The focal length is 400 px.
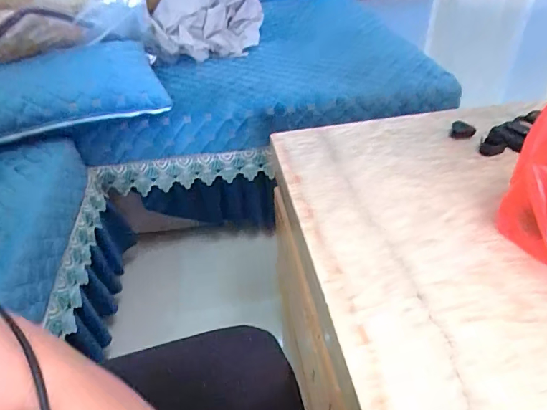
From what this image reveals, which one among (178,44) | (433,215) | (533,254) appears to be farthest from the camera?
(178,44)

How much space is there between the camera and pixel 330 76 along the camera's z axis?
102.9cm

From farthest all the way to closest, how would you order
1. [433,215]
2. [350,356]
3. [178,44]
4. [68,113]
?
1. [178,44]
2. [68,113]
3. [433,215]
4. [350,356]

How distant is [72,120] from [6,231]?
263mm

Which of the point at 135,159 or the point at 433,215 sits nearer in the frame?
the point at 433,215

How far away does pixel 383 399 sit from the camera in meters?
0.368

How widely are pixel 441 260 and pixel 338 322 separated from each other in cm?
16.1

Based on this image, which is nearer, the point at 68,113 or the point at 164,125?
the point at 68,113

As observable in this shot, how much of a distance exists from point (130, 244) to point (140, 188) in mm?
217

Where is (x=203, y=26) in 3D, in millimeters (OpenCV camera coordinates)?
(-203, -516, 1162)

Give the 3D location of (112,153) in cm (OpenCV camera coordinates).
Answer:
(-39.1, -12.4, 96.0)

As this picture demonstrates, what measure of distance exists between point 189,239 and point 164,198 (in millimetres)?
202

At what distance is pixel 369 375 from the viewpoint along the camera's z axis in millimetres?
384

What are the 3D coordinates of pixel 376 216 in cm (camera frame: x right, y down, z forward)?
(14.0, 1.6, 55.6)

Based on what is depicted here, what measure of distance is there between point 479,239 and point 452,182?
0.123 meters

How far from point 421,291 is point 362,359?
113 millimetres

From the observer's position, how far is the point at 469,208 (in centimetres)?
56.5

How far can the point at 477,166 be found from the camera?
2.119 feet

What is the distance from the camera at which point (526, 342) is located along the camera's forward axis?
0.406 m

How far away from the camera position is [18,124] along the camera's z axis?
818 mm

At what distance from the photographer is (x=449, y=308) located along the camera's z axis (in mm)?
440

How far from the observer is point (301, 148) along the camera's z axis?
0.710 meters

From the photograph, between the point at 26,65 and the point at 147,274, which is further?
the point at 147,274
